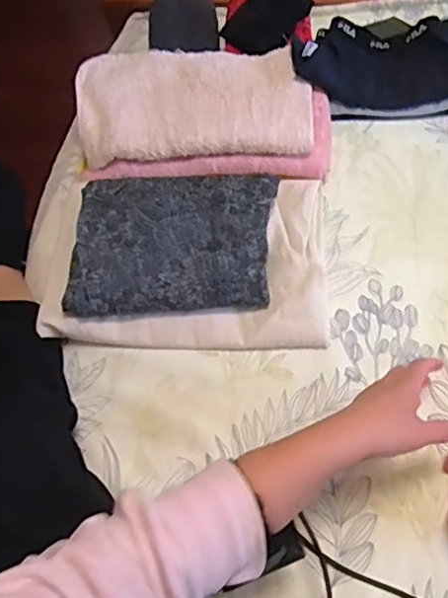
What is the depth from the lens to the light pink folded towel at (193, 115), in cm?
78.9
